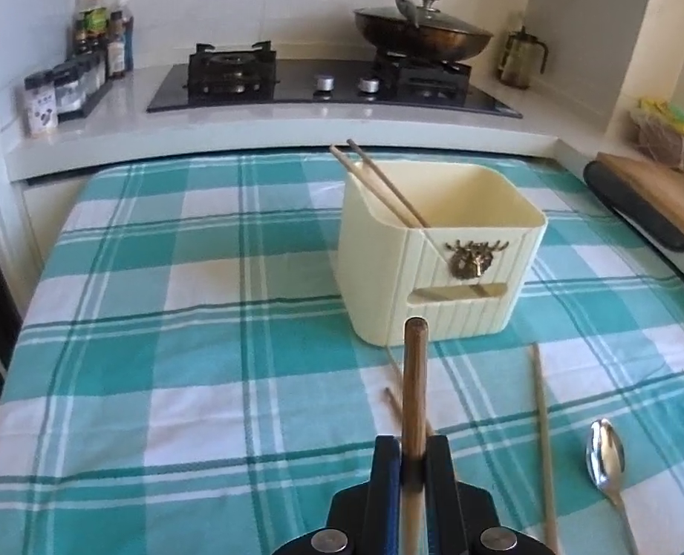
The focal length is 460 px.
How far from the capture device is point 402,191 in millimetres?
444

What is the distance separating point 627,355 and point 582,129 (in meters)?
0.729

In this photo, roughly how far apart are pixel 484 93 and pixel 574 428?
909mm

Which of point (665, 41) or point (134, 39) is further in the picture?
point (134, 39)

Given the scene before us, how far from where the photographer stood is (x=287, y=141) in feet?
2.409

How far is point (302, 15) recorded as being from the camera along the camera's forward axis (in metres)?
1.115

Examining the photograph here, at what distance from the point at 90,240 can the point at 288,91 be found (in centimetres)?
50.0

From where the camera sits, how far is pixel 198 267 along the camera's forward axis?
483 millimetres

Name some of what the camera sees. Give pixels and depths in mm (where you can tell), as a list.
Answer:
- bottles (97, 29): 862 mm
- cream holder (404, 281): 364 mm
- dark chopstick (413, 392)

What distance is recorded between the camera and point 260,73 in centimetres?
88.0

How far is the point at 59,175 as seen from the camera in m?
0.673

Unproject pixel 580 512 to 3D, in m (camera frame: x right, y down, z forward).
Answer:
(0.178, 0.176, 0.280)

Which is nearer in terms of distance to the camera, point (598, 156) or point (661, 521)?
point (661, 521)

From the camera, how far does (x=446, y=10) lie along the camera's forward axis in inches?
46.19

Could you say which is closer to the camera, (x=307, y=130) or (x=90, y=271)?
(x=90, y=271)

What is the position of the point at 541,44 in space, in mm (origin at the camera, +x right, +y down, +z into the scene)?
(540, -693, 1116)

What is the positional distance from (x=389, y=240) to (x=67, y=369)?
11.96 inches

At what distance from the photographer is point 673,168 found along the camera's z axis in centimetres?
82.9
